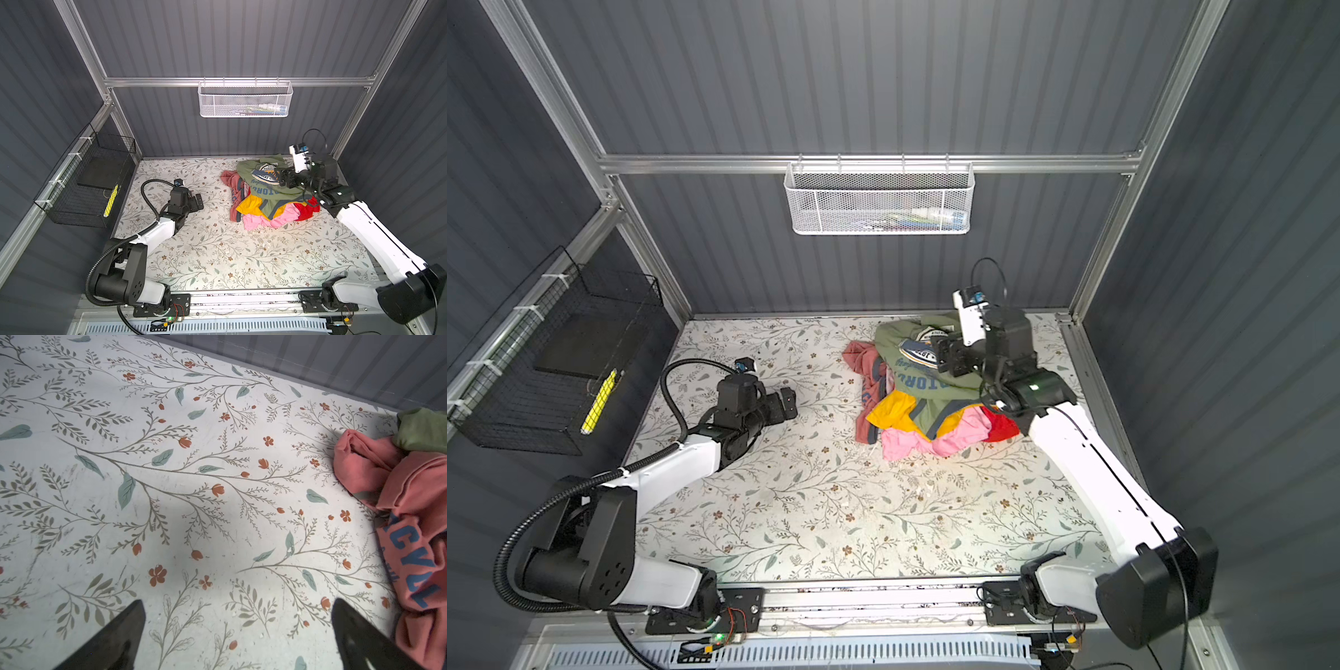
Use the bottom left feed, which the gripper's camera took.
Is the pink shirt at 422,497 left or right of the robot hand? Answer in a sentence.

To bring the tool in line with the pink shirt at 422,497, nudge it right.

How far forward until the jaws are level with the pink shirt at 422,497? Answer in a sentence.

The along-axis distance from the fingertips to the pink shirt at 422,497 works out to 12.3 centimetres.

